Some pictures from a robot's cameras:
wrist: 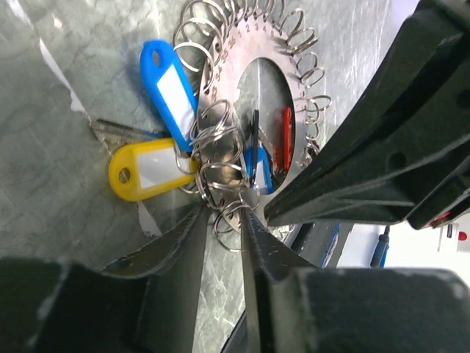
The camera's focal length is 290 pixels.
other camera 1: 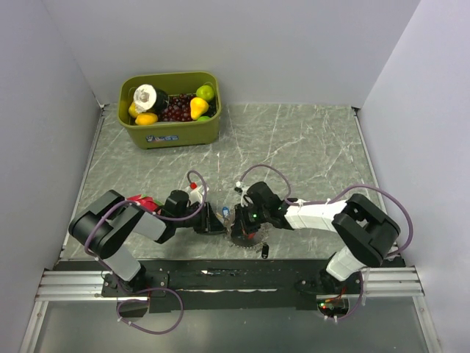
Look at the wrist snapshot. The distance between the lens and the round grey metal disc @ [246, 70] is 0.172 m.
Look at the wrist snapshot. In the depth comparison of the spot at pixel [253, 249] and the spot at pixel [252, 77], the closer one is the spot at pixel [253, 249].
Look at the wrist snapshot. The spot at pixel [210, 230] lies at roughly 0.164 m from the camera.
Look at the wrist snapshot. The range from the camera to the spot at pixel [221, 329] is 0.184 m.
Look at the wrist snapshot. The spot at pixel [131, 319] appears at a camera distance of 0.056 m.
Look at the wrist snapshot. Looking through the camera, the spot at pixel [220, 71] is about 0.142 m away.
